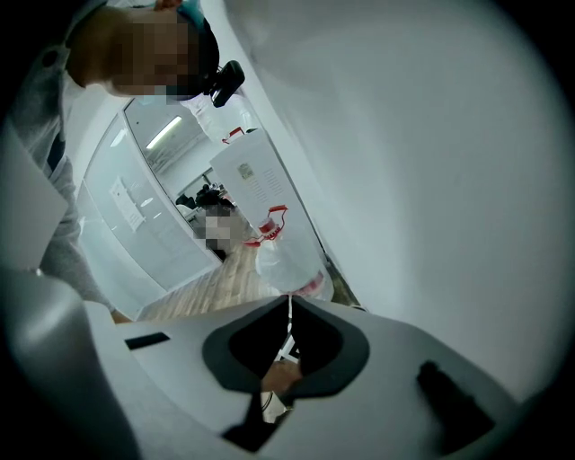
[INFO] the bottle seen at x=288, y=261 camera range: 48.0 cm
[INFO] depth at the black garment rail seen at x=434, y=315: black garment rail not found
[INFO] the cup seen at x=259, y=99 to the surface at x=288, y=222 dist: no cup in this image
[INFO] the surface at x=210, y=265 camera distance: 158.4 cm
